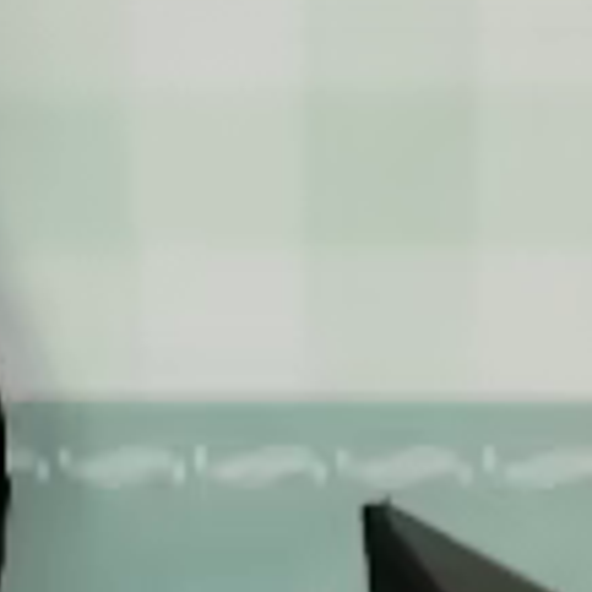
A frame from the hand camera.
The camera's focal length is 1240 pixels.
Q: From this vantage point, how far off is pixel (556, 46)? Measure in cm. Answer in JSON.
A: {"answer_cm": 30.4}
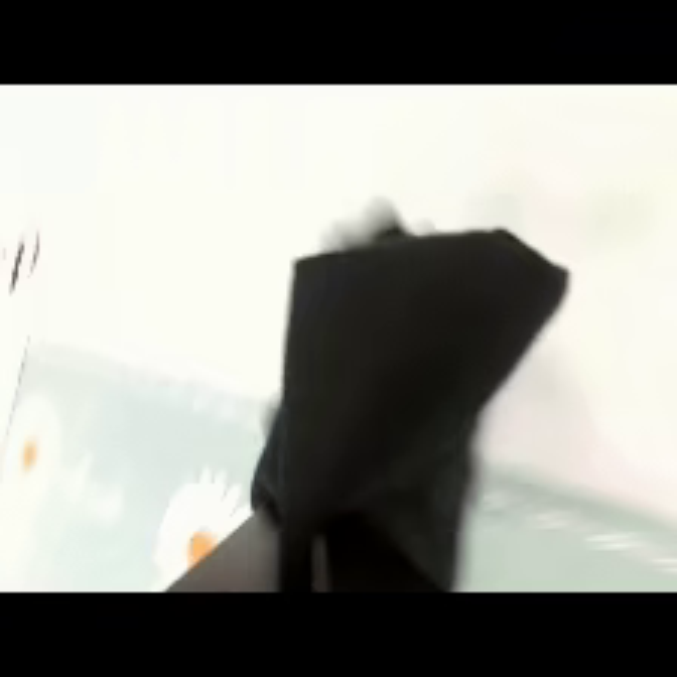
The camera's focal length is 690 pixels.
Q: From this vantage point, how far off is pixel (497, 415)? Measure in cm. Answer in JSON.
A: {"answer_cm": 39.7}
